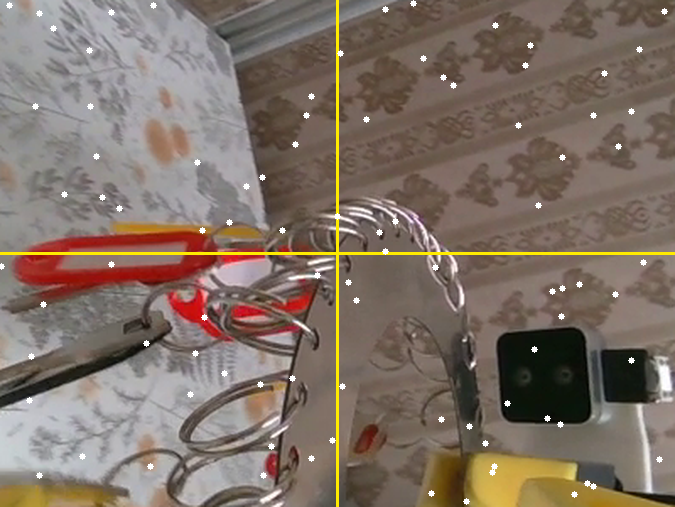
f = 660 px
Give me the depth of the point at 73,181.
About 0.408 meters from the camera.

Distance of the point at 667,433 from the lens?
About 0.666 meters from the camera.

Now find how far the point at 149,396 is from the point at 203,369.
Roughly 0.082 meters.

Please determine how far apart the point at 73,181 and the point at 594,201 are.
Roughly 0.517 meters in a straight line.

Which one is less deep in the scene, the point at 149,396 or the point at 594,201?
That would be the point at 149,396.

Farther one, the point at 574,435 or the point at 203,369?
The farther one is the point at 203,369.

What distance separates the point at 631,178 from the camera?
The point at 631,178 sits about 0.689 meters away.

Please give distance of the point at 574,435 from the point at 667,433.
Straight line: 0.447 meters.

